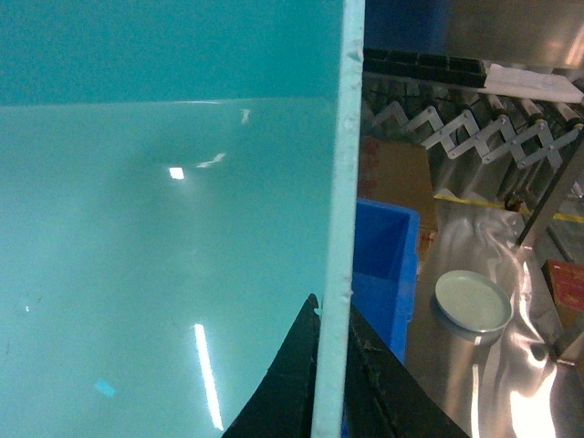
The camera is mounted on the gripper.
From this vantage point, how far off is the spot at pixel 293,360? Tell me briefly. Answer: Around 7.5 centimeters.
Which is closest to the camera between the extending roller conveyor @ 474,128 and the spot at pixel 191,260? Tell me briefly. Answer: The spot at pixel 191,260, by the look of it.
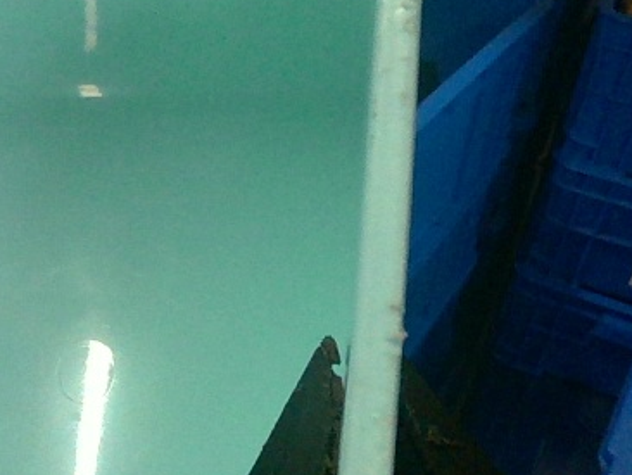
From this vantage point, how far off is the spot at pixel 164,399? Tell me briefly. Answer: Around 15.4 centimeters.
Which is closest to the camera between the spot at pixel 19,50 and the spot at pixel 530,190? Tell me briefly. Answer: The spot at pixel 19,50, by the look of it.
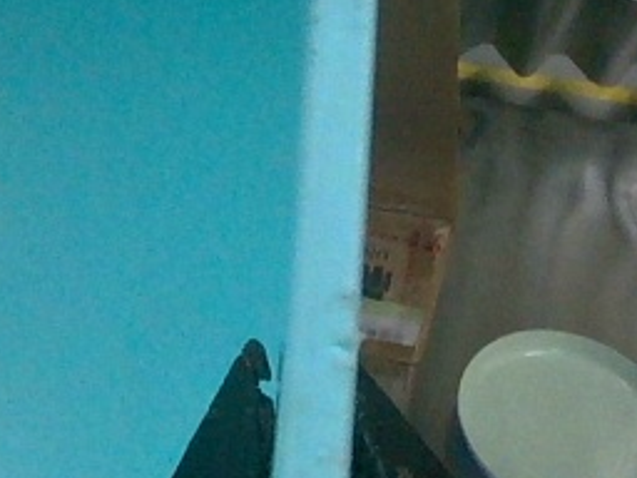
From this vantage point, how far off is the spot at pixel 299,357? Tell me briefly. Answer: Around 7.7 centimeters.
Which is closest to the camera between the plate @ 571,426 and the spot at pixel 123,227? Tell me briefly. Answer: The spot at pixel 123,227, by the look of it.
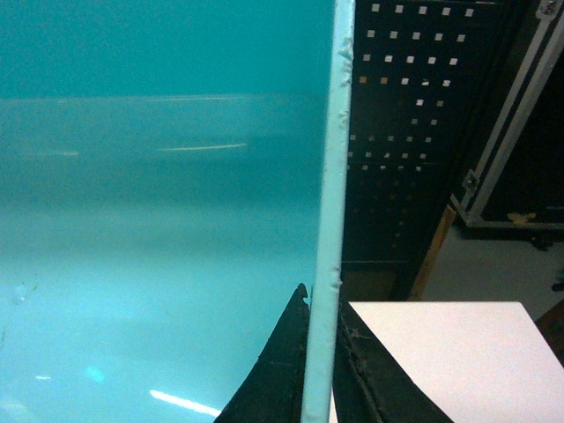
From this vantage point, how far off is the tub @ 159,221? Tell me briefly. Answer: Around 16.9 centimeters.
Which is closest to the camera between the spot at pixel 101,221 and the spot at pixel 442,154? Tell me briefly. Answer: The spot at pixel 101,221, by the look of it.
